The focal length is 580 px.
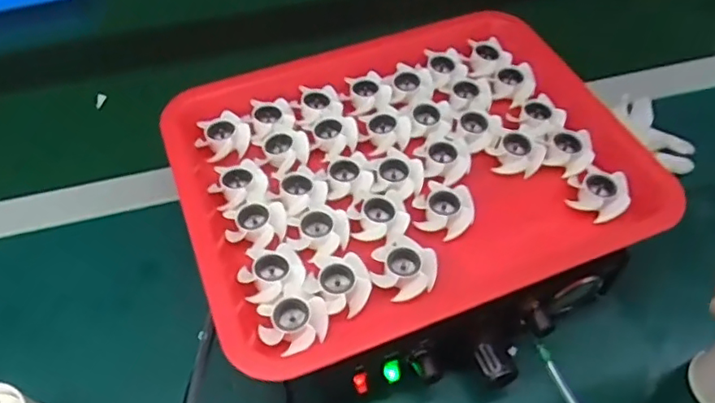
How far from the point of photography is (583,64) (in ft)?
3.799

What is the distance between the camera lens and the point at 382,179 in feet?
1.419

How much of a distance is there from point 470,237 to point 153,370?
9.96 inches

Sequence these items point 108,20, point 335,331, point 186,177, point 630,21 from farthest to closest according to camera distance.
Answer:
point 630,21
point 108,20
point 186,177
point 335,331

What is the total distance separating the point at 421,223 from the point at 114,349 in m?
0.249

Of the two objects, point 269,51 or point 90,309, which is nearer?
point 90,309

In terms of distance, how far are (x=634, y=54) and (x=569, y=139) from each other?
33.40 inches

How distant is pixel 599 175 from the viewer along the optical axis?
0.432 metres

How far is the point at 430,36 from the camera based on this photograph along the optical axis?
1.674 ft

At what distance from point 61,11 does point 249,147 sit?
0.440m

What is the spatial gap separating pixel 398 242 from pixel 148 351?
0.207m

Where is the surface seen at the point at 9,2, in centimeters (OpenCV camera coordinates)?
(-43.3, -24.7, 71.9)

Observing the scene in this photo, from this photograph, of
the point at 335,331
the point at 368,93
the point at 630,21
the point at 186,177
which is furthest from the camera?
the point at 630,21

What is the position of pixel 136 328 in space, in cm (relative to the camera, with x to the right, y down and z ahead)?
(-17.0, 9.8, 44.5)

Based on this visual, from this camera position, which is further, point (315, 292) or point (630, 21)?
point (630, 21)

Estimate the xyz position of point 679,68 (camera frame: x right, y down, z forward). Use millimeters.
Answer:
(334, -138, 600)

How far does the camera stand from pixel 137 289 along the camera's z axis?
464 millimetres

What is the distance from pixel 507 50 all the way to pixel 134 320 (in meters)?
0.384

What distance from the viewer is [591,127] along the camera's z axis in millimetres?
447

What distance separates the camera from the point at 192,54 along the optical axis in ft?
2.440

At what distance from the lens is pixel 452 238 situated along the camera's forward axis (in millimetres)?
416

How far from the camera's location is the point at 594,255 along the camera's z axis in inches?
15.30

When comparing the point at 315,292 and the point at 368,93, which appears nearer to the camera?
the point at 315,292
